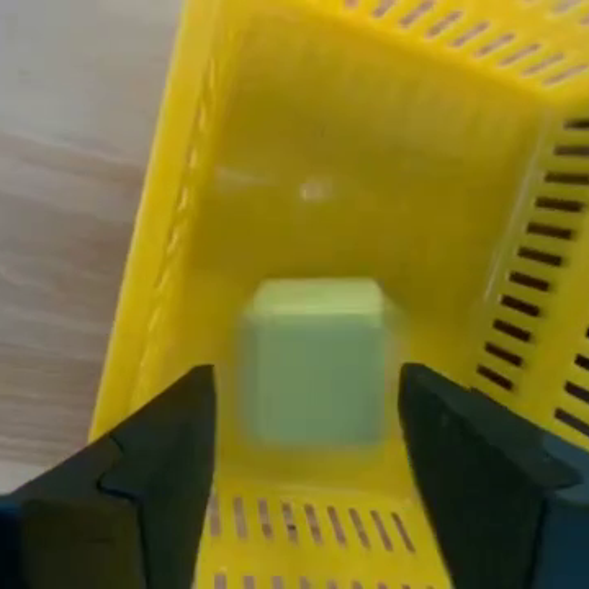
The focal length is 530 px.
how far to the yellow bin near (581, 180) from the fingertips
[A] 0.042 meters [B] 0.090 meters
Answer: [B] 0.090 meters
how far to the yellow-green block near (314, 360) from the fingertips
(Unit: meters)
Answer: 0.005 meters
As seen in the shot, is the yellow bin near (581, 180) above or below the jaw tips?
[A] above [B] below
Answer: [A] above
